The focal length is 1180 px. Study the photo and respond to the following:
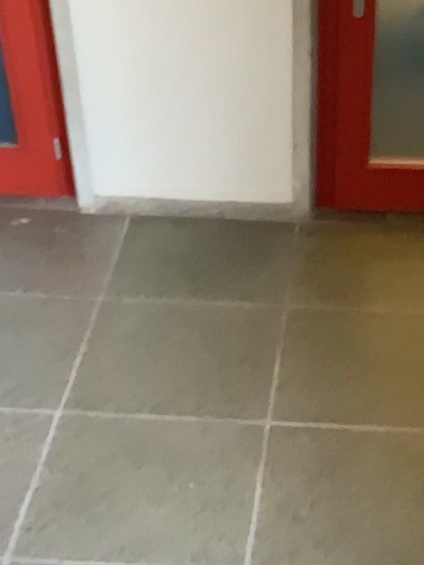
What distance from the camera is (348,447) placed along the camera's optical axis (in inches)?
152

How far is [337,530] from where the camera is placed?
3568mm

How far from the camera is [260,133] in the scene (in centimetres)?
486

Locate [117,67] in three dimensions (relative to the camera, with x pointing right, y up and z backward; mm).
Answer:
(-369, 839, -4793)

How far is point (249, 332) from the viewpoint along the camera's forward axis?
4406 millimetres

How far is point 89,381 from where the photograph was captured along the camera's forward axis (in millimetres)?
4208

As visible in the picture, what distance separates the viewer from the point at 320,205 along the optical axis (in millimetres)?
4954

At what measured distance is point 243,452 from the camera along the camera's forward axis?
3.87m

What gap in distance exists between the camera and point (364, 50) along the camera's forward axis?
4.62 metres

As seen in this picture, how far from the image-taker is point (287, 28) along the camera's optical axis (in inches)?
181
